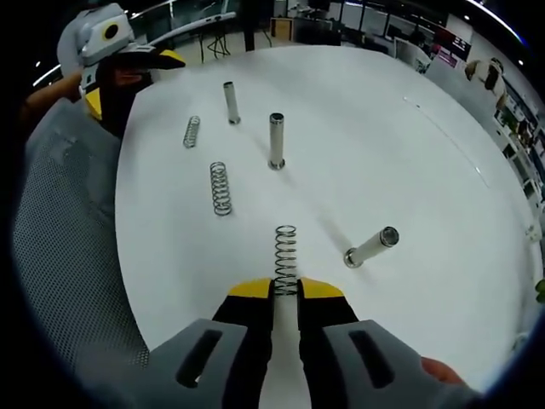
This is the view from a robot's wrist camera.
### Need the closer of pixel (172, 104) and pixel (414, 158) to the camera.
Pixel (414, 158).

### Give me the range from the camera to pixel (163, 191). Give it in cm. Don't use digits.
Seventeen centimetres.

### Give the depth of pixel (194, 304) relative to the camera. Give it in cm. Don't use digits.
Eleven centimetres.

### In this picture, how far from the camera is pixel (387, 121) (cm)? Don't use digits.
Twenty-four centimetres.

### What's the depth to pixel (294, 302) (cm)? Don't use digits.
Twelve centimetres.

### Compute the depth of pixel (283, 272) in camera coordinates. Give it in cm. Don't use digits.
Thirteen centimetres.

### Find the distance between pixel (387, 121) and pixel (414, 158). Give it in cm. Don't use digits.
Eight centimetres.

